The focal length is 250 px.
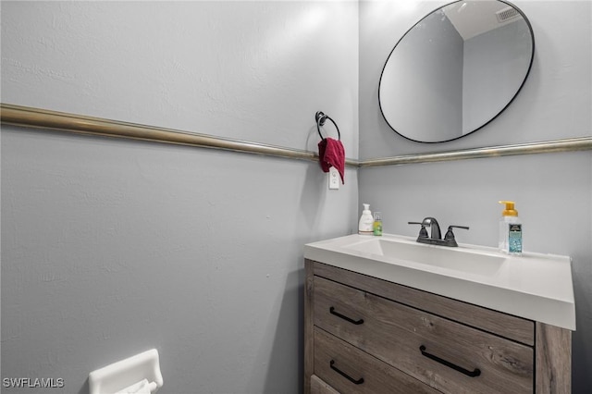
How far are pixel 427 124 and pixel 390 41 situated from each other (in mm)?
480

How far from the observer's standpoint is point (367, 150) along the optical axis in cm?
133

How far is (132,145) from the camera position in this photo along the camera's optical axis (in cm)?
68

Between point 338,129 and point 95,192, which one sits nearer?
point 95,192

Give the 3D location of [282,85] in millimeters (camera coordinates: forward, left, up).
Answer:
(1013, 54, 453)

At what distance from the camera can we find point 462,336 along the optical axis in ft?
1.93

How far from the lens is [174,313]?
0.75 m

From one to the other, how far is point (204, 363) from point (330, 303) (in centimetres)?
45

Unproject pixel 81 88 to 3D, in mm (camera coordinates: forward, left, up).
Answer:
(611, 525, 266)

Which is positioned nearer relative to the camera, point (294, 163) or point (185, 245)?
point (185, 245)

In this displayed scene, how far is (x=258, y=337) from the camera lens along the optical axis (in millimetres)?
940

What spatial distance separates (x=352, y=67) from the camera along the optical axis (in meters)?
1.33

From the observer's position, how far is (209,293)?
82 centimetres

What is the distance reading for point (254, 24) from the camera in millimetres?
928

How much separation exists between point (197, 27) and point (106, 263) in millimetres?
748

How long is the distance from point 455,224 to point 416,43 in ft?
2.73

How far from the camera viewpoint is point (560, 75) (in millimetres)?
816

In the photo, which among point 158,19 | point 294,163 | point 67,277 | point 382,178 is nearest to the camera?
point 67,277

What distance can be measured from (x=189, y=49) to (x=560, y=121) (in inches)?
47.8

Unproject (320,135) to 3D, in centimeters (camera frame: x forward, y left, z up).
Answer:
(115, -11, 28)

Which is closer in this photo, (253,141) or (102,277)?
(102,277)

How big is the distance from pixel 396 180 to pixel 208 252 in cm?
91

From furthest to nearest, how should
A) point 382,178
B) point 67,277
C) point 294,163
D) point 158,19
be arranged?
point 382,178 → point 294,163 → point 158,19 → point 67,277
